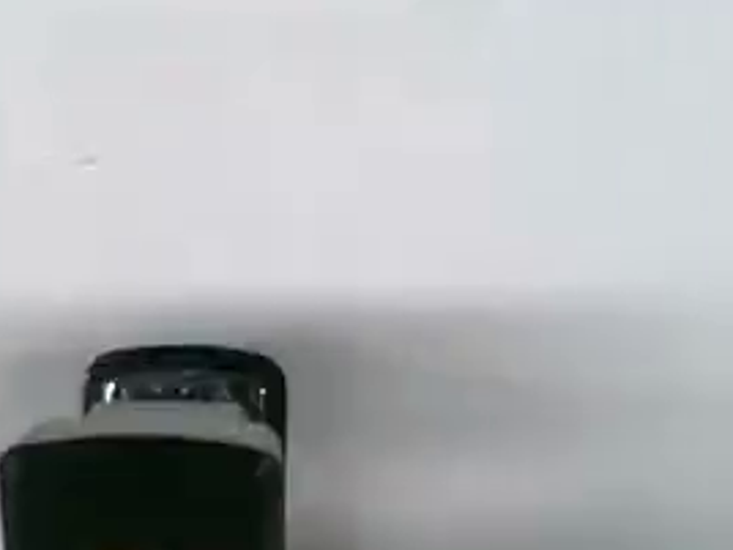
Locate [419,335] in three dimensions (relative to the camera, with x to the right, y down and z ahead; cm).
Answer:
(1.0, 1.3, 22.0)

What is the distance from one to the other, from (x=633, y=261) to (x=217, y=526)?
13.2 centimetres

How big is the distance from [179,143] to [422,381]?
0.229 ft

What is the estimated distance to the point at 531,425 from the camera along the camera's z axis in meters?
0.22

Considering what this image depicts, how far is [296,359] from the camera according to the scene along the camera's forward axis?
0.22 metres

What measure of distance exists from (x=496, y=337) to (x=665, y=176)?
0.155 ft

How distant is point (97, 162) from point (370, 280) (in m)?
0.06

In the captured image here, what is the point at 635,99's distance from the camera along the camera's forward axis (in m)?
0.22

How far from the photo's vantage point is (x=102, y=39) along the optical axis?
214 millimetres

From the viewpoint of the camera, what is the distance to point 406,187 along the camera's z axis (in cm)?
22.0

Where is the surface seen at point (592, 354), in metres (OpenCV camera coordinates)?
(0.046, 0.017, 0.224)

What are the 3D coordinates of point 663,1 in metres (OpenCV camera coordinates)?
(0.059, -0.055, 0.224)

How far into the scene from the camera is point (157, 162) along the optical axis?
21.5 centimetres

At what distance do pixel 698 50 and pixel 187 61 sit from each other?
10.3 cm

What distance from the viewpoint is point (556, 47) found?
0.22 meters

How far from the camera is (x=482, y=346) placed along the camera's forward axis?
0.22m

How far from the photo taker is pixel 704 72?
0.23m
